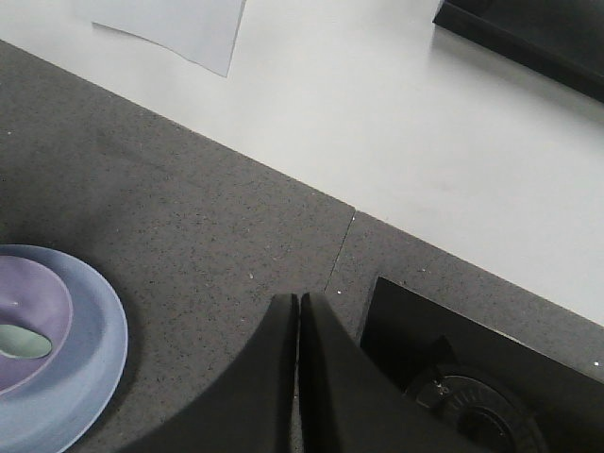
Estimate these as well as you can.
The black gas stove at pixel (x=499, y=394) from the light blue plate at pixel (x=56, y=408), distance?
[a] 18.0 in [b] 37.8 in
a
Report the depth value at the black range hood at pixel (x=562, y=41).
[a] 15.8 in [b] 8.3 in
a
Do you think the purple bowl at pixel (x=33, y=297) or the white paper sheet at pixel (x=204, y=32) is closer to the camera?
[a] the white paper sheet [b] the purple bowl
b
